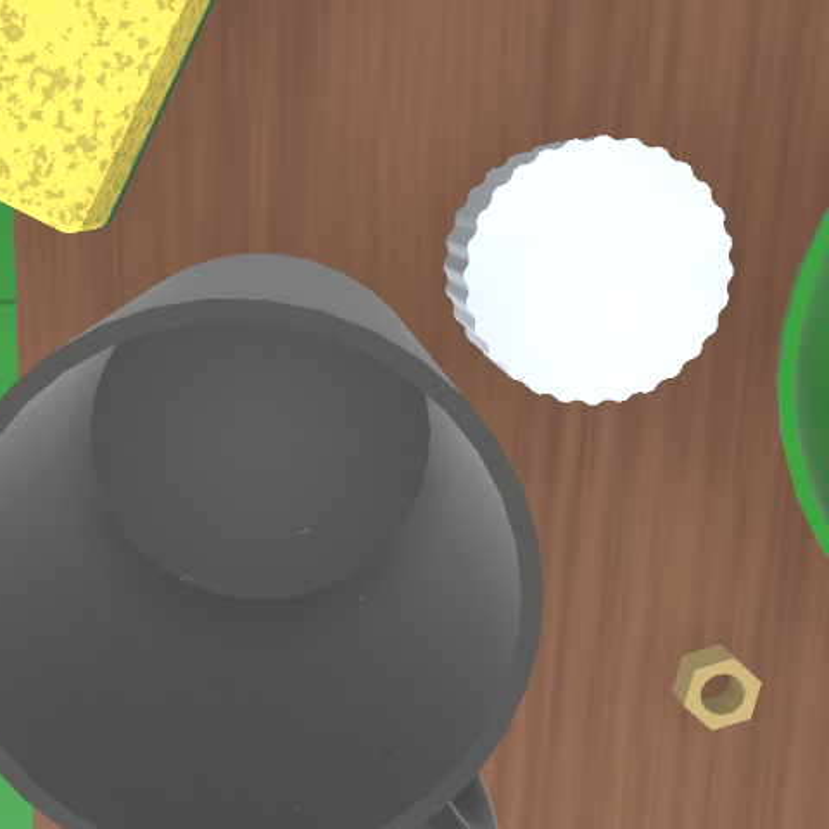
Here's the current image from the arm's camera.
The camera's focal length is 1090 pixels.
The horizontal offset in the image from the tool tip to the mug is 0.013 metres left.
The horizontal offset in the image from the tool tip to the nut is 0.104 metres right.
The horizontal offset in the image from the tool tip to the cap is 0.058 metres right.
